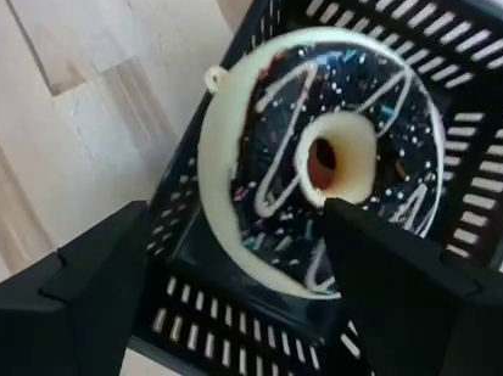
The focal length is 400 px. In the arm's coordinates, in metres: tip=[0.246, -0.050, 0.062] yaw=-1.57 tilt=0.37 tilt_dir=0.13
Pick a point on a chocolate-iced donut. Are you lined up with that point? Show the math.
Chocolate-iced donut: pixel (319, 169)
Where the gripper would land: (244, 214)
Error right in the image ≈ 0.026 m
Error up in the image ≈ 0.013 m
Image right, in the arm's axes = (cos(yaw), sin(yaw)) = (cos(-1.57), sin(-1.57)) = (0.001, -1.000)
Image up, in the arm's axes = (-sin(yaw), cos(yaw)) = (1.000, 0.001)
Move = error right × image right + error up × image up = 0.026 × (0.001, -1.000) + 0.013 × (1.000, 0.001) = (0.013, -0.026) m
Target = tip + move = (0.246, -0.050) + (0.013, -0.026) = (0.259, -0.076) m
Distance to move = √(0.013² + (-0.026)²) = 0.029 m
Lined up (within 0.02 m)? 0.029 ≥ 0.02, so no
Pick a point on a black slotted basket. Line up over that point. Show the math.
Black slotted basket: pixel (479, 72)
Where the gripper would land: (244, 214)
Error right in the image ≈ 0.094 m
Error up in the image ≈ 0.051 m
Image right, in the arm's axes = (cos(yaw), sin(yaw)) = (cos(-1.57), sin(-1.57)) = (0.001, -1.000)
Image up, in the arm's axes = (-sin(yaw), cos(yaw)) = (1.000, 0.001)
Move = error right × image right + error up × image up = 0.094 × (0.001, -1.000) + 0.051 × (1.000, 0.001) = (0.051, -0.094) m
Target = tip + move = (0.246, -0.050) + (0.051, -0.094) = (0.297, -0.144) m
Distance to move = √(0.051² + (-0.094)²) = 0.107 m
Lined up before the move (within 0.02 m)? 0.107 ≥ 0.02, so no
